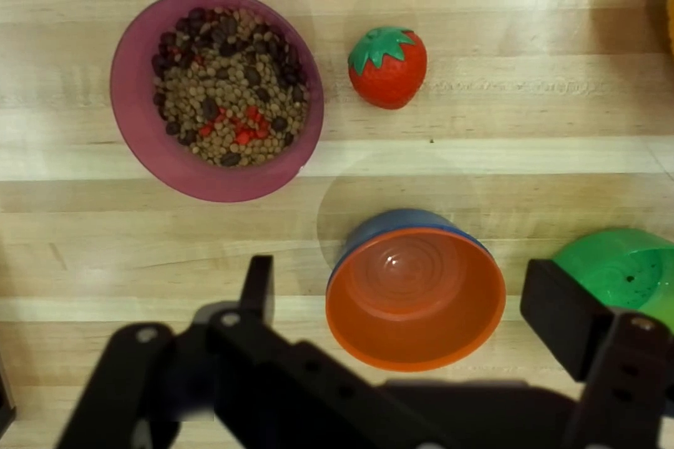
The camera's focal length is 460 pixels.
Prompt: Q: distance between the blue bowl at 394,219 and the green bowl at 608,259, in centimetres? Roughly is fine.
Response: 15 cm

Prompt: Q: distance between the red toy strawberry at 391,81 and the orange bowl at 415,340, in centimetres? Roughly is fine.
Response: 19 cm

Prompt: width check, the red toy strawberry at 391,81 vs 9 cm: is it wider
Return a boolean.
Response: False

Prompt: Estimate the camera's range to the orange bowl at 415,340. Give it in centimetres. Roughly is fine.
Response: 35 cm

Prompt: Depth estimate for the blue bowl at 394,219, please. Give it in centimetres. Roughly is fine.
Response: 31 cm

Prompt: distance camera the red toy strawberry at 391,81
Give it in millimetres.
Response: 253 mm

